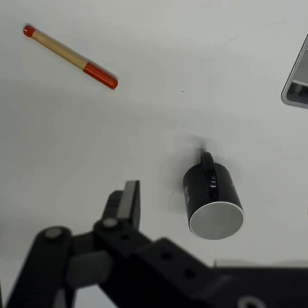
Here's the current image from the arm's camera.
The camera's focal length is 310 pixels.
For the handle @ (208, 164) versus the spot at pixel (254, 15), closer to the camera is the spot at pixel (254, 15).
The nearer to the camera, of the spot at pixel (168, 25) and the spot at pixel (50, 121), is the spot at pixel (168, 25).
For the spot at pixel (139, 27) versus the spot at pixel (36, 181), closer to the camera is the spot at pixel (139, 27).
